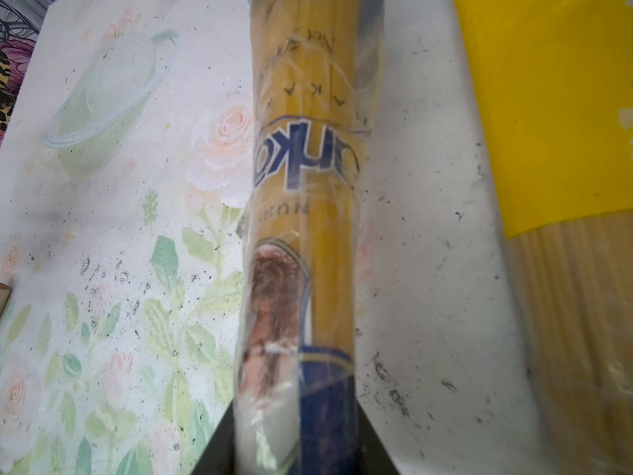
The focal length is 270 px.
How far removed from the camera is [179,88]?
0.914 feet

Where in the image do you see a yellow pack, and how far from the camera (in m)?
(578,123), 0.121 m

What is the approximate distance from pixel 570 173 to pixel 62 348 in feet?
1.35

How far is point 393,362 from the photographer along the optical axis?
14.8 cm

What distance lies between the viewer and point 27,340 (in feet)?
0.90

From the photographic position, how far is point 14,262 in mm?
326

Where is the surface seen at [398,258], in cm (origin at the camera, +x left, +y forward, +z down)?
(-4.7, 16.1, 1.2)

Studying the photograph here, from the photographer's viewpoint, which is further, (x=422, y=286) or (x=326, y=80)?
(x=422, y=286)

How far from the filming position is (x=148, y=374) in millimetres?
203

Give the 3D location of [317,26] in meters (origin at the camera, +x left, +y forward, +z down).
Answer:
(0.000, 0.101, -0.072)

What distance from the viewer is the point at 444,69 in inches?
7.12

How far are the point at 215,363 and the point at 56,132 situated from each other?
0.42 m

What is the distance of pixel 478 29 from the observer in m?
0.16

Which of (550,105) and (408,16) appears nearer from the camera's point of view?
(550,105)

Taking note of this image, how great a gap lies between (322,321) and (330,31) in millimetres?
96

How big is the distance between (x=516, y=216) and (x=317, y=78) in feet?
0.35

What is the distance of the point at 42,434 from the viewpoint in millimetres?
231

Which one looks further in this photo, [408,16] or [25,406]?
[25,406]

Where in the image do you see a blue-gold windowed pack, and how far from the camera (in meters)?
[302, 185], 0.079 meters
